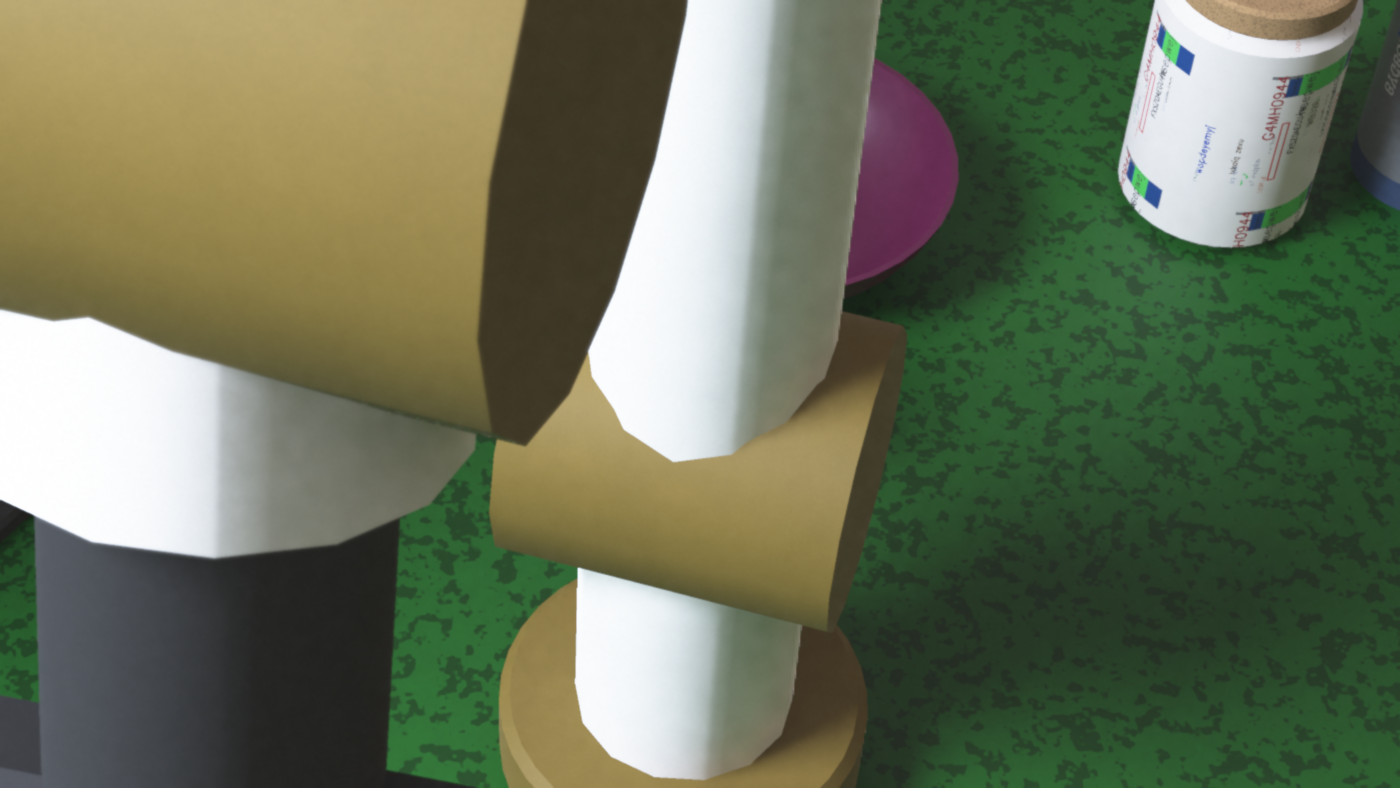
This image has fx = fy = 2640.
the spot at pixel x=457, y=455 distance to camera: 41.1 cm
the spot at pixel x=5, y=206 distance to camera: 35.0 cm
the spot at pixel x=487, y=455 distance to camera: 111.2 cm
